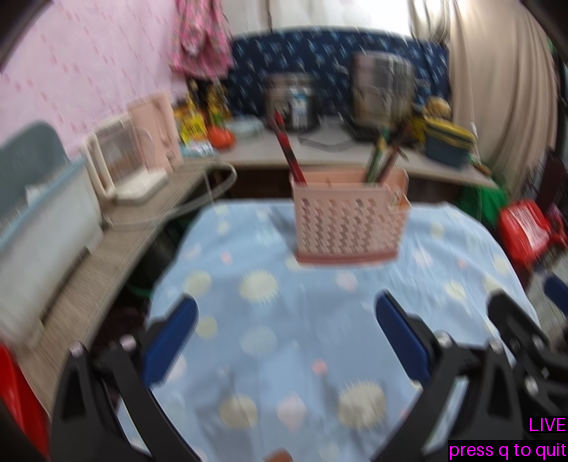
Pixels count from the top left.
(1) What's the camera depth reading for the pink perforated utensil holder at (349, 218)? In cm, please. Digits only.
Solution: 30.7
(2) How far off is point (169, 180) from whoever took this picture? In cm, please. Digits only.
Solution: 53.3
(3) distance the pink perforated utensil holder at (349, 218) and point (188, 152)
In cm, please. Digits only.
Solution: 61.4
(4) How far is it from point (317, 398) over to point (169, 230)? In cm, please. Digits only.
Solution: 61.7
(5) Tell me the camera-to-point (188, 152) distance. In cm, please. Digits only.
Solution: 67.0
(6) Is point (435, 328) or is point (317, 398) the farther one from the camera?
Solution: point (435, 328)
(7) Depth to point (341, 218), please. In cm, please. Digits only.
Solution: 30.7
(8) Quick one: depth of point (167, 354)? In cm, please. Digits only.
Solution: 7.1
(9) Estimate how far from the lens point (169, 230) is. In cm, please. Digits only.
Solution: 62.5
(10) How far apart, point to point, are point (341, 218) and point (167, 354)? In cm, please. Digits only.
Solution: 27.8
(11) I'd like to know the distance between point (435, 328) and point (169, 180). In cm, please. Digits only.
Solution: 67.4
